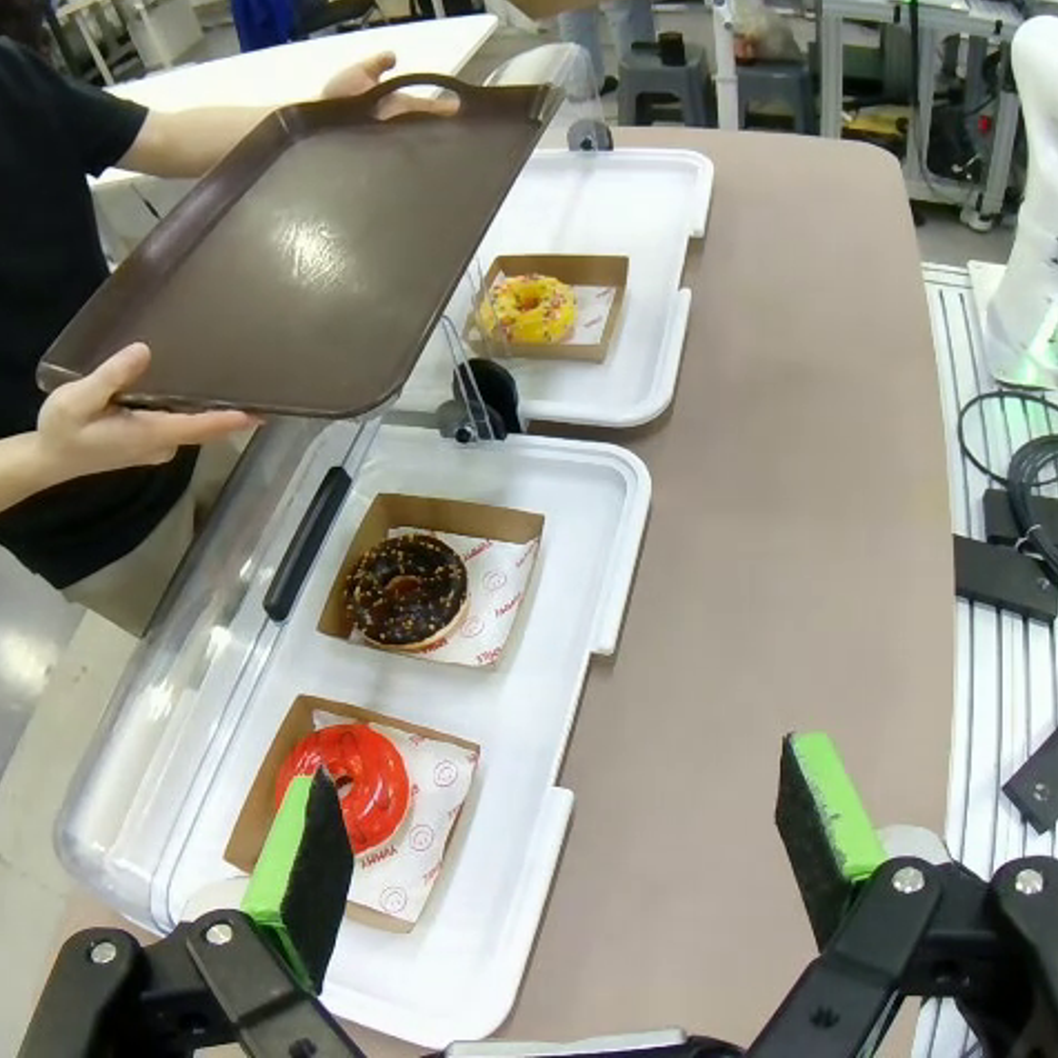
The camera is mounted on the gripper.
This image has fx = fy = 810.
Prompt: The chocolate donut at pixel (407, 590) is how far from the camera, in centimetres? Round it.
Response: 59cm or so.

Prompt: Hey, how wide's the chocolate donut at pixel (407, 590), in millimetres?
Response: Roughly 89mm.

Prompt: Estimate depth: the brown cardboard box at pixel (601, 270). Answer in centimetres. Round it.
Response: Estimated at 77cm.

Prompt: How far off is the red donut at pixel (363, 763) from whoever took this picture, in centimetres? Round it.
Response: The red donut at pixel (363, 763) sits about 50cm away.

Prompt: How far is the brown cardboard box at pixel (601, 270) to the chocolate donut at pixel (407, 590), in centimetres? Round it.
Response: I'd say 40cm.

